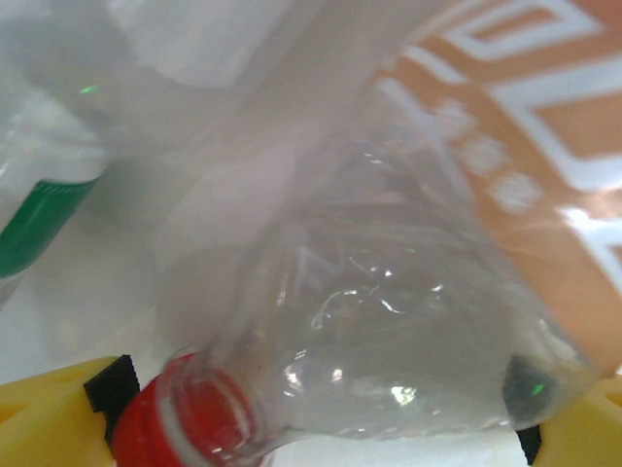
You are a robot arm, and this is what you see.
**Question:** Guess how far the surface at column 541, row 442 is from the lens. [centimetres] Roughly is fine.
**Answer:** It's 8 centimetres away.

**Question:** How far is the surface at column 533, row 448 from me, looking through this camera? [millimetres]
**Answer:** That's 83 millimetres.

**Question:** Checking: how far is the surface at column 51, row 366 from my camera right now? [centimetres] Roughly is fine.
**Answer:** Around 12 centimetres.

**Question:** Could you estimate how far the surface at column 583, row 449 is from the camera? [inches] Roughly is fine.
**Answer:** I'd estimate 3 inches.

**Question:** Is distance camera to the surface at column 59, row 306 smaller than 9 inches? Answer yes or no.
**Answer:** yes

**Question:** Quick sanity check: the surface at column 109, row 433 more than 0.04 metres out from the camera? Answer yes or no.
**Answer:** yes

